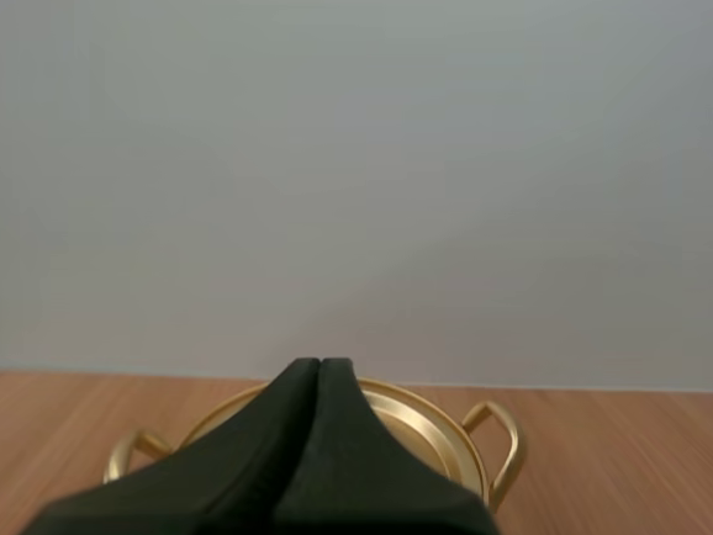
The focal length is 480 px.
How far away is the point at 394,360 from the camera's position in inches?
17.75

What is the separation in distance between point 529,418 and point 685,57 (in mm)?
321

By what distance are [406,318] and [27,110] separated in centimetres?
34.5

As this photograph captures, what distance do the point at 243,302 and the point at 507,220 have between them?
0.787 feet

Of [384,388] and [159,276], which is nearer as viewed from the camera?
[384,388]

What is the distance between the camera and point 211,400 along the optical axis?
42.1cm

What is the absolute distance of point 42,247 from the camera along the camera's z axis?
40.8 centimetres

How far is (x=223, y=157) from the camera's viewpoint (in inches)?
15.01

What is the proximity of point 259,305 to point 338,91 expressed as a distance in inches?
7.62

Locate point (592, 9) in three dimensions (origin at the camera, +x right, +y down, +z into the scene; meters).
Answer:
(0.177, -0.193, 0.344)

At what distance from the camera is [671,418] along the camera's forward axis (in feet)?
1.39

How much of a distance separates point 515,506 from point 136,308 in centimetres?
34.4

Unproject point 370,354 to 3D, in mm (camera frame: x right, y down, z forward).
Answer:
(13, 81, 449)

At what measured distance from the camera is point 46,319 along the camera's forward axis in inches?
17.05

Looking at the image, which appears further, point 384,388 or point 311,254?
point 311,254

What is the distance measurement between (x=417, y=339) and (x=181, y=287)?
215 millimetres

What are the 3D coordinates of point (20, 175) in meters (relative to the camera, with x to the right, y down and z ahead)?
(-0.266, -0.073, 0.385)

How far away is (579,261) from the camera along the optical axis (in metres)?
0.42

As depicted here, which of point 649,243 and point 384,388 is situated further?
point 649,243

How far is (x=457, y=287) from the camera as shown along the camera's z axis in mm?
425

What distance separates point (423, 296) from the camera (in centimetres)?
42.8
